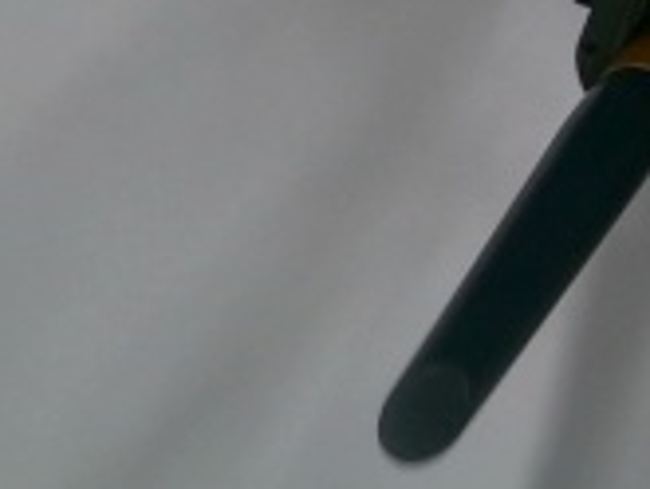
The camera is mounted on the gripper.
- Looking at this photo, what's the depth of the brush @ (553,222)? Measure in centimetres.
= 13.9
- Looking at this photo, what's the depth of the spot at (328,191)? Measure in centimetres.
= 26.1
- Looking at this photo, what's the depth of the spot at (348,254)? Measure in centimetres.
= 24.9
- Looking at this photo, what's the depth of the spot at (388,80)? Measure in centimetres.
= 29.2
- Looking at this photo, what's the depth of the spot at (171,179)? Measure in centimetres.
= 25.9
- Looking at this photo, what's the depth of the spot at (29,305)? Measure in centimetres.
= 22.9
